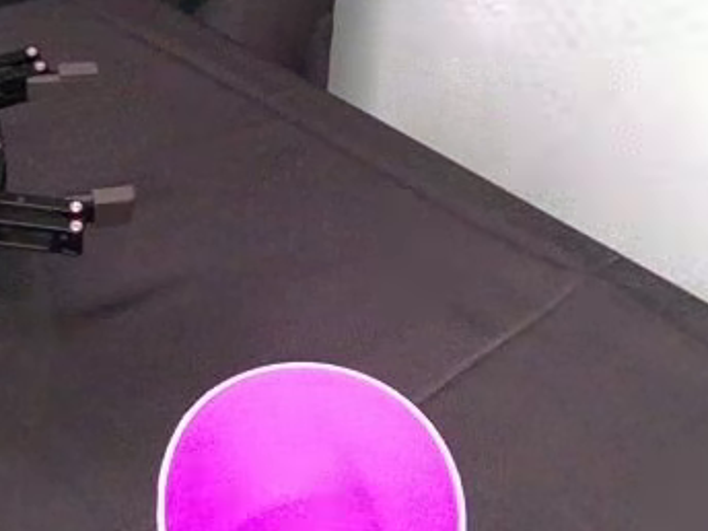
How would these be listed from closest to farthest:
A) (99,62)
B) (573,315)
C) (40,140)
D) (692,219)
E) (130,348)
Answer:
(130,348) < (573,315) < (40,140) < (99,62) < (692,219)

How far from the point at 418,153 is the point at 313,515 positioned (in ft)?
1.446

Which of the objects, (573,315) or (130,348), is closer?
(130,348)

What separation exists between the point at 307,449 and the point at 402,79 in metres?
0.860

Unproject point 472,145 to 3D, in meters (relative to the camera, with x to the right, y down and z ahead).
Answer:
(0.132, -0.137, 0.956)

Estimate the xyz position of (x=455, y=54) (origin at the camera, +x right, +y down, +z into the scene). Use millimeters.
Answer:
(110, -232, 924)

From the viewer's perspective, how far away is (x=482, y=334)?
18.12 inches

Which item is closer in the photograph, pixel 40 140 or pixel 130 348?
pixel 130 348

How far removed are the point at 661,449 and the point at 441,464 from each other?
0.907ft

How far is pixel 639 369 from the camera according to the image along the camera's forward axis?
450 mm

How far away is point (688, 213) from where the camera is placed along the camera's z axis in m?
0.794

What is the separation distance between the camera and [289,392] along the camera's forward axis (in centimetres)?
17.5

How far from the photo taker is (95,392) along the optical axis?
0.395 m

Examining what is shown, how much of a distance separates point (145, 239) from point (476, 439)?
235 millimetres

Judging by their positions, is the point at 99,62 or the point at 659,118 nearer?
the point at 99,62

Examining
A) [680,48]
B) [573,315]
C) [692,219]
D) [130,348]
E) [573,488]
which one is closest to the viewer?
[573,488]

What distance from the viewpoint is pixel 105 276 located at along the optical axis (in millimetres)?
466

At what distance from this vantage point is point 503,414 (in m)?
0.414

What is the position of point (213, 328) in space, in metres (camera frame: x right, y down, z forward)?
(-0.078, 0.035, 0.440)

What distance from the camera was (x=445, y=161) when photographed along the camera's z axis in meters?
0.605

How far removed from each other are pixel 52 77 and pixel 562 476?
30.8cm

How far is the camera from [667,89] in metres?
0.765

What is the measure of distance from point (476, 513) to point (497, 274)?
176mm
